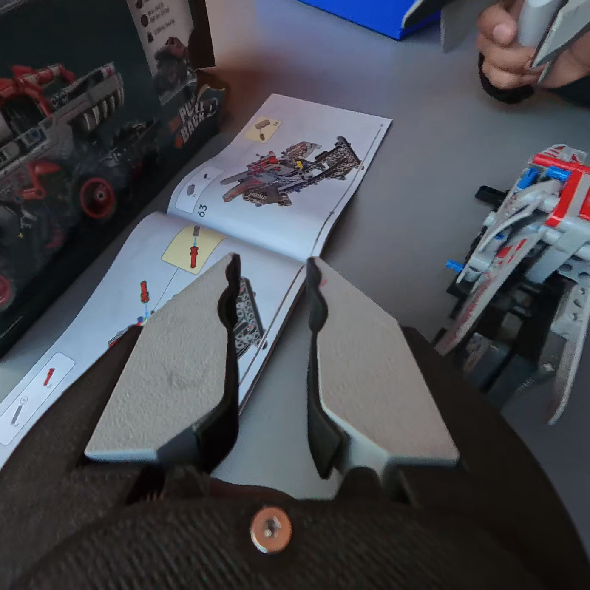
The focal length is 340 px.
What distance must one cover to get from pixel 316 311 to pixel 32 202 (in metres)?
0.184

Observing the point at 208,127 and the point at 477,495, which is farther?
the point at 208,127

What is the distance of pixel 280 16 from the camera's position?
450 millimetres

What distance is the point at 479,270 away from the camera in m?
0.165

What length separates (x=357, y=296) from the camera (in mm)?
108

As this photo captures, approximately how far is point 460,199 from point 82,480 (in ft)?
0.977

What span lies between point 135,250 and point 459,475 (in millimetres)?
228

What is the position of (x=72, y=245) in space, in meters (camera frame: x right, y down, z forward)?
(-0.150, -0.034, 0.221)

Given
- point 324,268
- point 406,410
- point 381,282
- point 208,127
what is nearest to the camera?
point 406,410

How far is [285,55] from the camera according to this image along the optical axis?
39.7cm

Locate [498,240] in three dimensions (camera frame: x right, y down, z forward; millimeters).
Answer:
(91, -25, 160)

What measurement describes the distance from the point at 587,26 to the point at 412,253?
0.499 feet

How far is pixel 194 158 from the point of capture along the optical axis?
1.000 feet

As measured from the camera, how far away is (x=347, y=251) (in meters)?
0.253

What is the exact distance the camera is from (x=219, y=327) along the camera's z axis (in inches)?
3.66

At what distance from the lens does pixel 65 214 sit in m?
0.208

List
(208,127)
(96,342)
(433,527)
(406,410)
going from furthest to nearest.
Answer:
1. (208,127)
2. (96,342)
3. (406,410)
4. (433,527)

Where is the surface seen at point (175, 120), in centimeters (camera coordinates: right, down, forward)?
(-9.5, -13.9, 26.4)

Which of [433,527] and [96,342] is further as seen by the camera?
[96,342]

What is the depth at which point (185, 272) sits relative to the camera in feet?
0.735

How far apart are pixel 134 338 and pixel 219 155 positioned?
0.833 ft

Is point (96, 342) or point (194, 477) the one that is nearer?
point (194, 477)

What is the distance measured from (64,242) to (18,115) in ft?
0.253
